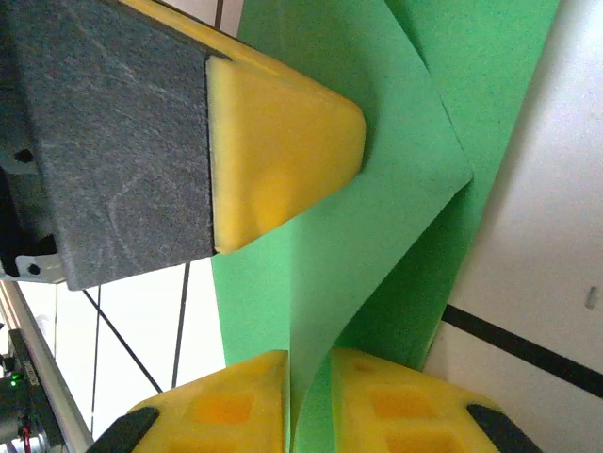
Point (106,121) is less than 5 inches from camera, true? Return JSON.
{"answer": true}
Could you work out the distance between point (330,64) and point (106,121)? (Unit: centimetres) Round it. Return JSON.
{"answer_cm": 6}
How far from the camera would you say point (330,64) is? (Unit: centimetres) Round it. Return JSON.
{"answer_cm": 9}
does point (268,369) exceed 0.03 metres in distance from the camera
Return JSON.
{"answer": true}
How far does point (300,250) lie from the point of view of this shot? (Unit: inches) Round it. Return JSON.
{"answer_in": 4}
